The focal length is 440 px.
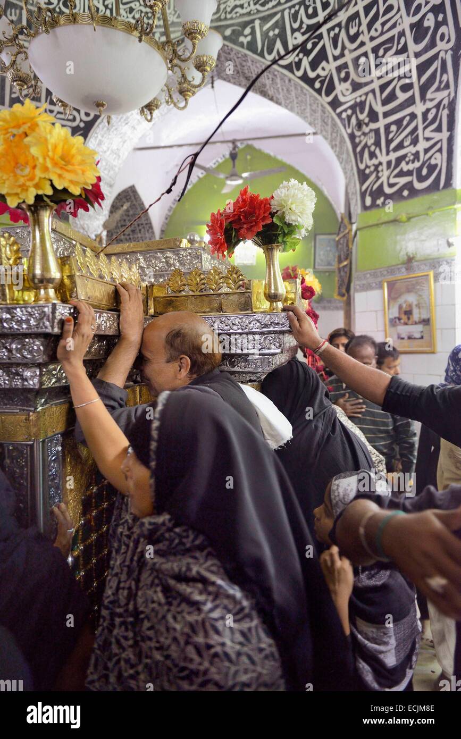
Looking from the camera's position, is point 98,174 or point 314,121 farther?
point 314,121

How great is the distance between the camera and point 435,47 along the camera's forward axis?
3871 mm

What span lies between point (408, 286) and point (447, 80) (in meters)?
1.84

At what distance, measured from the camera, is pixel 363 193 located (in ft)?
16.5

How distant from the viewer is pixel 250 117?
8516 millimetres

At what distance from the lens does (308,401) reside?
5.02ft

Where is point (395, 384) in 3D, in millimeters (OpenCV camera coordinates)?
(500, 44, 1333)

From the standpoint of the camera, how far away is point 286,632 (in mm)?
831

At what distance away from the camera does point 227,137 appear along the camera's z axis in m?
9.50

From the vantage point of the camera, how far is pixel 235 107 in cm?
137

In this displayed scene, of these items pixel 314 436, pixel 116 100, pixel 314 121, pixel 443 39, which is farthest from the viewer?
pixel 314 121

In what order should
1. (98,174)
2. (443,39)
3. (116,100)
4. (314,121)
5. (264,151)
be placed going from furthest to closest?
(264,151), (314,121), (443,39), (116,100), (98,174)

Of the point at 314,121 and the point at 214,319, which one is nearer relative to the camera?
the point at 214,319

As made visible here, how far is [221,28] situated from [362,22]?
1.63m

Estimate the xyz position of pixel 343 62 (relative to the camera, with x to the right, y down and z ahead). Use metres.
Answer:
(1.19, -3.23, 4.63)

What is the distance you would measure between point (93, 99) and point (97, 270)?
1316mm

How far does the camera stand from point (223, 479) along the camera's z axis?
0.79 meters

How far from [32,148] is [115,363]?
519mm

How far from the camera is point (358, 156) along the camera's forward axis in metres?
4.95

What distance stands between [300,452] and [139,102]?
1862 millimetres

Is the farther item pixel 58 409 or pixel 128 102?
pixel 128 102

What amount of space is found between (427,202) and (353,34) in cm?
184

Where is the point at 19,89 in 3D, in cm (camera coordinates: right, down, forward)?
(-120, -160, 250)
